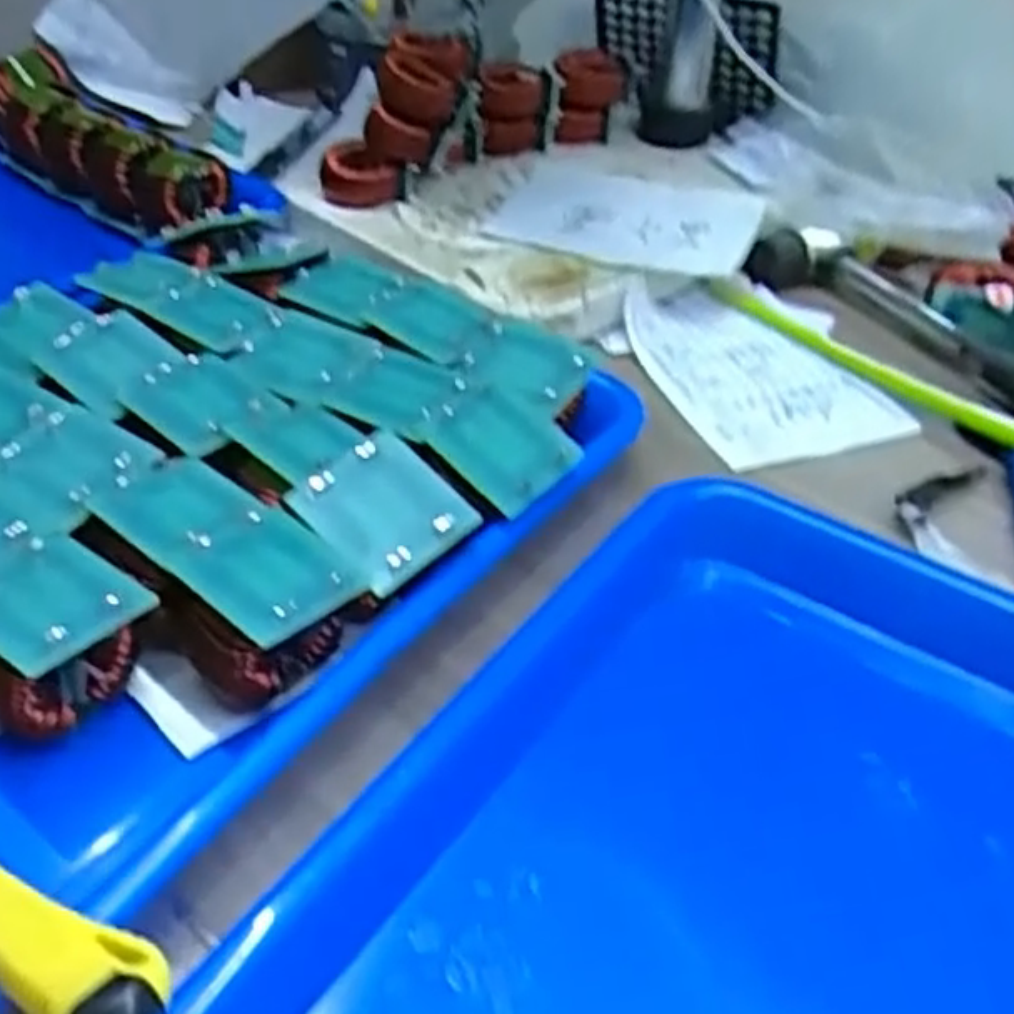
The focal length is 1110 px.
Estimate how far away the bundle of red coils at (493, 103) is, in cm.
62.0
